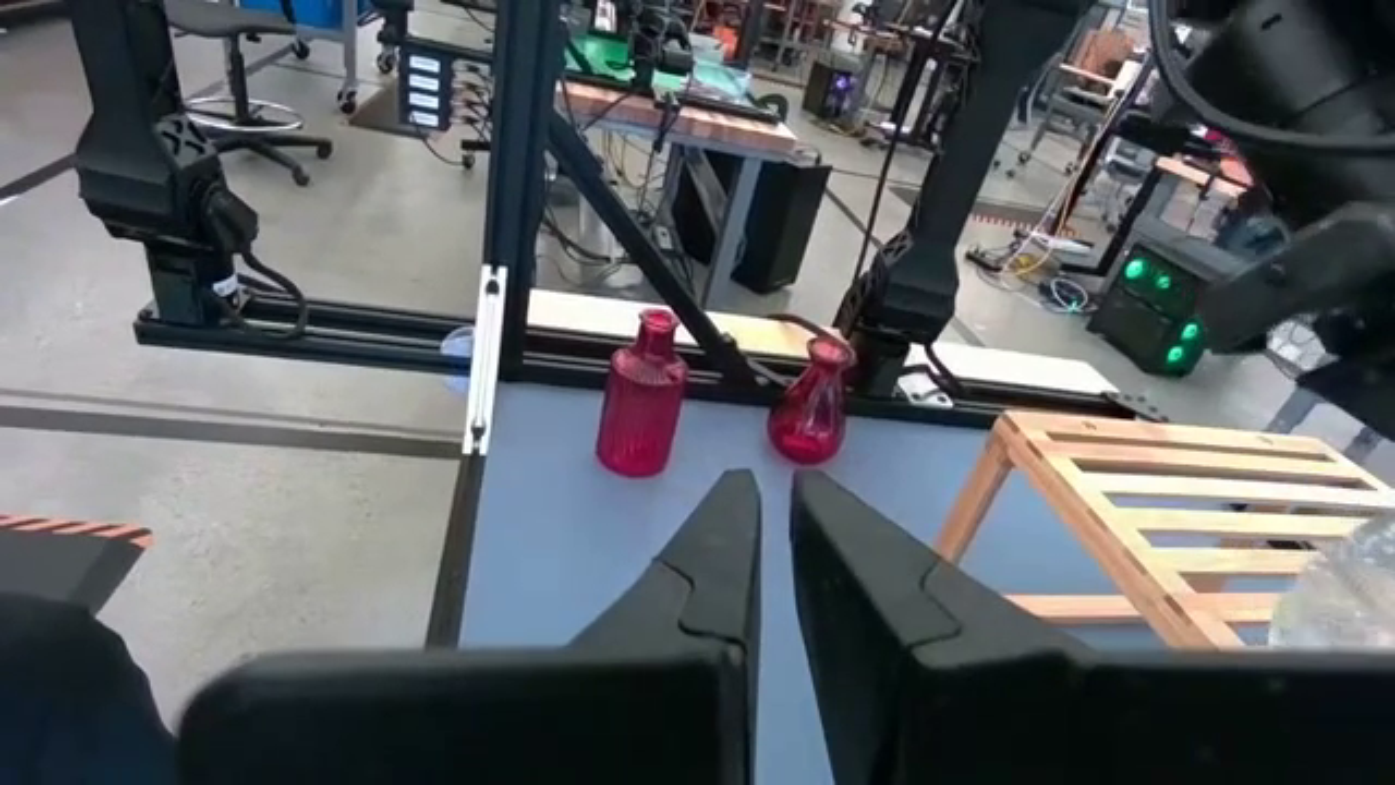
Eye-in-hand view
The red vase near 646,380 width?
About 0.056 m.
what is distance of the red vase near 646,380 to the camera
About 0.511 m.
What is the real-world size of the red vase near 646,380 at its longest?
About 0.128 m.
